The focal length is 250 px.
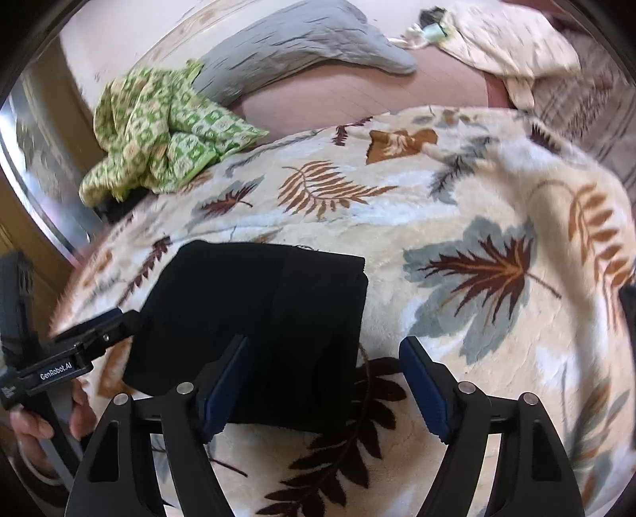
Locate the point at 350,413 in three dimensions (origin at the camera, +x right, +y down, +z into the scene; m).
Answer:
(0.017, 0.088, 0.138)

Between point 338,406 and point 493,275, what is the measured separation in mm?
160

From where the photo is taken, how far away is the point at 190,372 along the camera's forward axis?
0.472ft

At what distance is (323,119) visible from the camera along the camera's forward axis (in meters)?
0.52

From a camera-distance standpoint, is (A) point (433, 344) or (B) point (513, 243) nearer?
(A) point (433, 344)

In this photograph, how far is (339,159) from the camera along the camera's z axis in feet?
1.19

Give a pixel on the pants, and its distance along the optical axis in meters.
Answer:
(257, 309), 0.158 meters

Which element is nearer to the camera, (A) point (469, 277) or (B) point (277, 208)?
(A) point (469, 277)

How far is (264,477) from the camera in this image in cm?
12.3

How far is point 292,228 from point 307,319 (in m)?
0.16

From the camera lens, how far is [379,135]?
14.17 inches

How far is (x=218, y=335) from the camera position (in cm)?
15.4

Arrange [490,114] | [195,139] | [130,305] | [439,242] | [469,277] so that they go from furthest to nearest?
1. [195,139]
2. [490,114]
3. [130,305]
4. [439,242]
5. [469,277]

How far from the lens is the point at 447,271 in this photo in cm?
18.7

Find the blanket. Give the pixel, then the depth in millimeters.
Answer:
[477, 278], 174 millimeters

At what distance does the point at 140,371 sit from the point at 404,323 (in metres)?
0.22

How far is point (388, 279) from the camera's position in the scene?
0.665 feet

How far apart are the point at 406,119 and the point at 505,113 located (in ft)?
0.85

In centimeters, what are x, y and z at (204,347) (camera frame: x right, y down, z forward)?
(-8.3, 5.1, 15.1)
